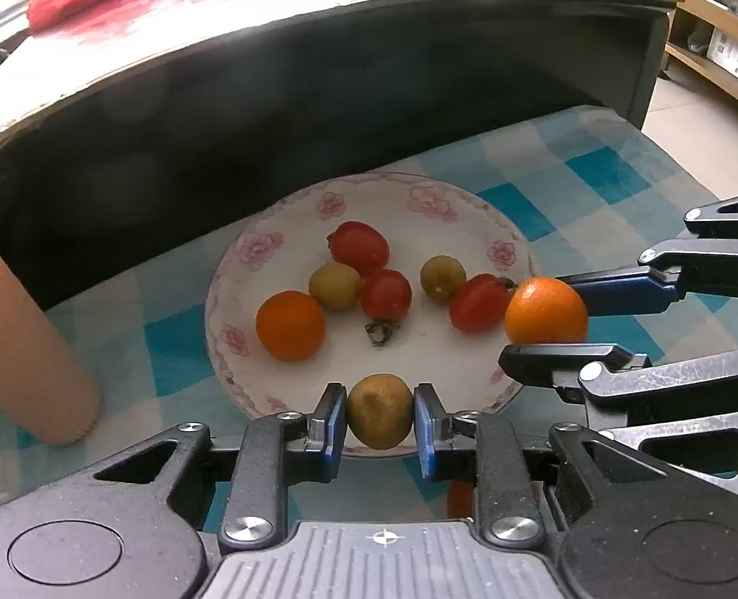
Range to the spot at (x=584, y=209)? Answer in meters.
0.287 m

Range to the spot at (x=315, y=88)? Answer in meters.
0.242 m

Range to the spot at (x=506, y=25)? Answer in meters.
0.255 m

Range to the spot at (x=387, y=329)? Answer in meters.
0.232 m

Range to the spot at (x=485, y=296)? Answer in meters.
0.218 m

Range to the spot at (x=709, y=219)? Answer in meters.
0.126 m

